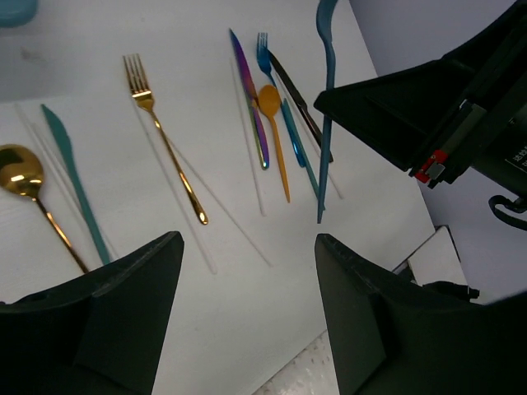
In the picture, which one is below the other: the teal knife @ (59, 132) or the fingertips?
The fingertips
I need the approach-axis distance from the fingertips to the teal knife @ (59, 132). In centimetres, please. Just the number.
17.5
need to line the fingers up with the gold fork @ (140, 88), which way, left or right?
left
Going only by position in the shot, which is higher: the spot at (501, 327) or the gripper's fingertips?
The gripper's fingertips
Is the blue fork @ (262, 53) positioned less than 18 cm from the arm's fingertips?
No
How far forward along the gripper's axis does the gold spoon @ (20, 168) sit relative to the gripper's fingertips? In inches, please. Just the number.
4.9
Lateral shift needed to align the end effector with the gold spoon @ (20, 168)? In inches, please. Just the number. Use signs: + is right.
-8.4
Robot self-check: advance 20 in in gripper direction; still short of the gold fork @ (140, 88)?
No
